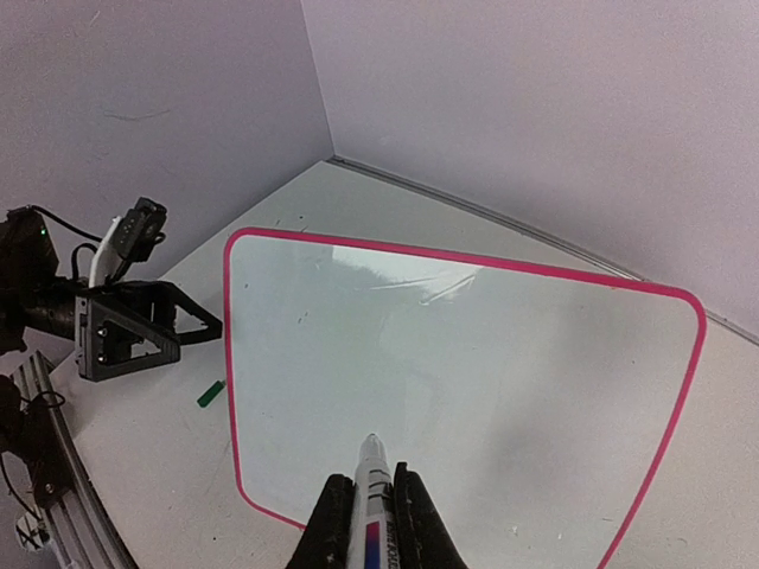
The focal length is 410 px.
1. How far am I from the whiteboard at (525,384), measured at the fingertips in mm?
~178mm
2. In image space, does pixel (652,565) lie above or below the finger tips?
below
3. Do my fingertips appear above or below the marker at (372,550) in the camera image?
above
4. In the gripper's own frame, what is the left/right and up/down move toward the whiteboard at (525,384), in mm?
right by 97mm / down by 77mm
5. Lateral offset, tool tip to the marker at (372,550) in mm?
left by 2mm
